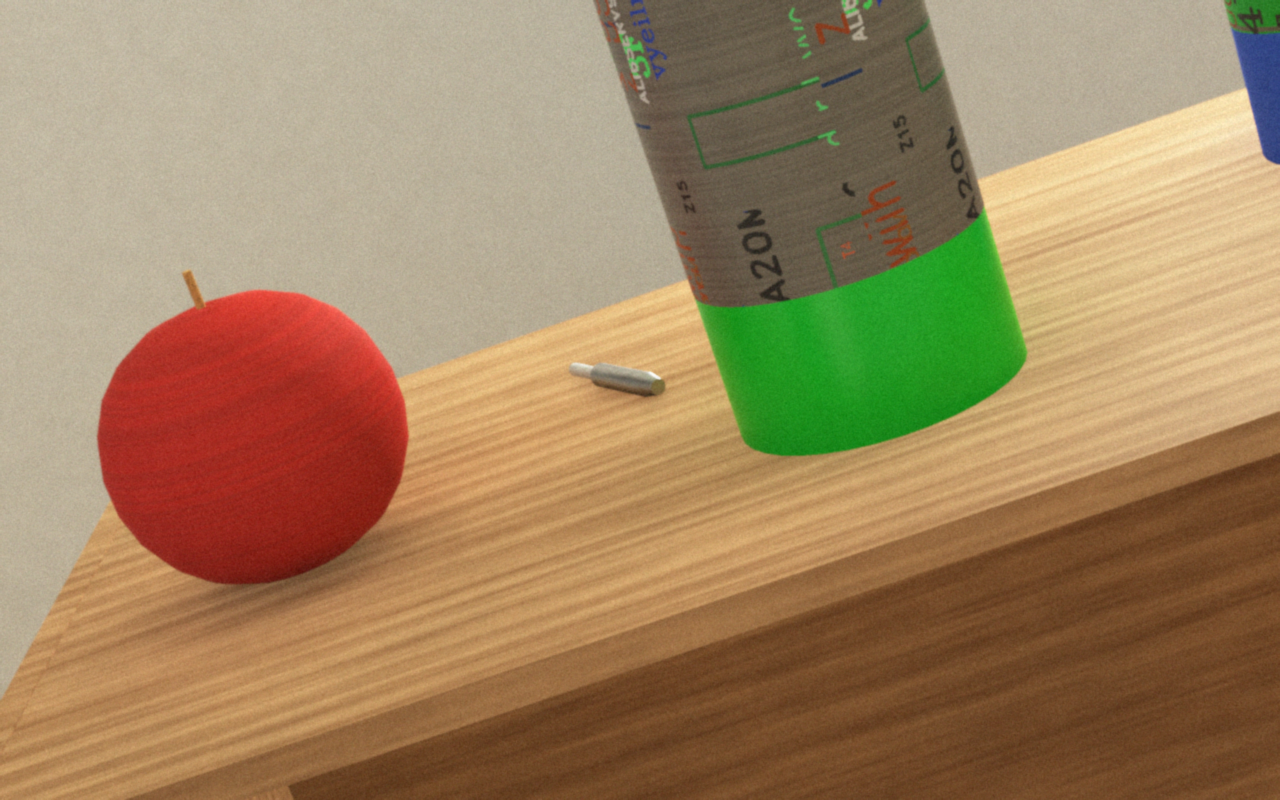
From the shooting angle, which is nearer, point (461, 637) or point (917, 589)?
point (461, 637)

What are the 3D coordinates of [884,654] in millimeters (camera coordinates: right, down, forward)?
(87, 90, 762)

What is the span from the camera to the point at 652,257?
17.622ft

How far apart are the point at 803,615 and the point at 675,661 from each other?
0.048 meters

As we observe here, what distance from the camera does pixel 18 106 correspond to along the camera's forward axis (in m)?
4.231

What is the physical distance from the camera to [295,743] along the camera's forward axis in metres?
0.462

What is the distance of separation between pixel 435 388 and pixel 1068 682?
0.254m

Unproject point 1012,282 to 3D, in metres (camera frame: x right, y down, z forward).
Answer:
(0.104, -0.033, 0.600)

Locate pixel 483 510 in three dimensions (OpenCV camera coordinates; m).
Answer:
(-0.041, 0.029, 0.566)

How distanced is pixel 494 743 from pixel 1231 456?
0.371m

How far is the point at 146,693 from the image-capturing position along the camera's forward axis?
20.51 inches

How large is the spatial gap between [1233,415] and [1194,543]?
0.308 m

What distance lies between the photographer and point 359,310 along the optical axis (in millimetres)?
4775

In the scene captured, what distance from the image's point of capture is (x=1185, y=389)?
483mm

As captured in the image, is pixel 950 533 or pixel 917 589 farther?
pixel 917 589

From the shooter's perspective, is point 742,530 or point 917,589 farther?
point 917,589

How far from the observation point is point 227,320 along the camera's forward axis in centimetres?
54.1

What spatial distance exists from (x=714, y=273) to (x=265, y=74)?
13.880ft

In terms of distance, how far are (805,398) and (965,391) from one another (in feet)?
0.126

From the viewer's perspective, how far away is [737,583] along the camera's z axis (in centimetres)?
46.4

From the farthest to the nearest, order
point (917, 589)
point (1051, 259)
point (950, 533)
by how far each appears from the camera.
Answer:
point (917, 589) > point (1051, 259) > point (950, 533)

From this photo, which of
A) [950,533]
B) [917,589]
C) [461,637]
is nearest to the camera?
[950,533]

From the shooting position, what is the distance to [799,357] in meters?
0.513
